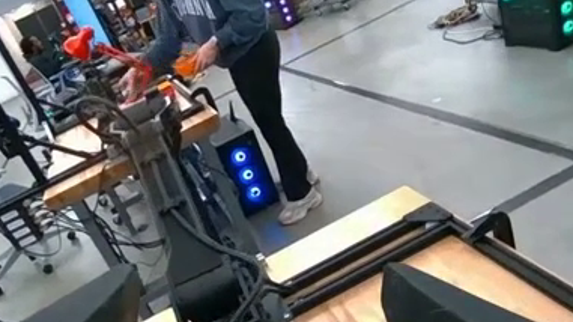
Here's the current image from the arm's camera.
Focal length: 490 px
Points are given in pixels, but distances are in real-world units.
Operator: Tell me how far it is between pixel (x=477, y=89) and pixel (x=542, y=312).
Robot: I get 2.91 m.
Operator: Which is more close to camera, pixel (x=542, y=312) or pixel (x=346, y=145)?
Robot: Pixel (x=542, y=312) is nearer the lens.
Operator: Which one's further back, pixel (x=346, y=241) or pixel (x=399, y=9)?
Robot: Pixel (x=399, y=9) is more distant.
